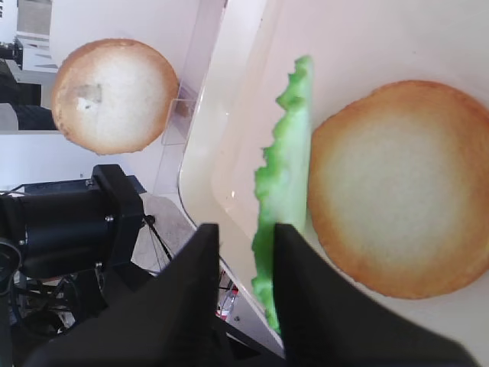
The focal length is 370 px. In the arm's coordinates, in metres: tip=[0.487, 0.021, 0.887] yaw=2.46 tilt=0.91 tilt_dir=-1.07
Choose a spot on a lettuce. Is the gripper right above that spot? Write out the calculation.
Lettuce: at (286, 176)
Spot straight below the gripper: (376, 218)
Error right in the image: about 0.007 m, after correcting for the viewing angle (in raw pixels, the point is left of the landing spot)
Error up in the image: about 0.023 m
Image right, in the arm's axes = (cos(yaw), sin(yaw)) = (cos(2.46), sin(2.46)) = (-0.777, 0.630)
Image up, in the arm's axes = (-sin(yaw), cos(yaw)) = (-0.630, -0.777)
Move = error right * image right + error up * image up = 0.007 * (-0.777, 0.630) + 0.023 * (-0.630, -0.777) = (-0.020, -0.013) m
New position = tip + move = (0.487, 0.021) + (-0.020, -0.013) = (0.467, 0.008) m
Distance to move = sqrt((-0.020)^2 + (-0.013)^2) = 0.024 m
Lined up (within 0.02 m)? 0.024 >= 0.02, so no
